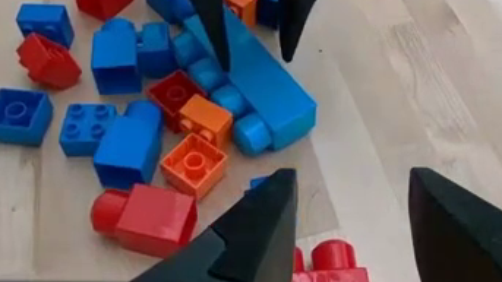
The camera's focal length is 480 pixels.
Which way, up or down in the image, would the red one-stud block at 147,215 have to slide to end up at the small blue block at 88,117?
up

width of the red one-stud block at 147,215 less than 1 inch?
no

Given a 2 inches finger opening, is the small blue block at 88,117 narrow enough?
yes

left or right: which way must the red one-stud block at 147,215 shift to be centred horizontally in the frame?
right

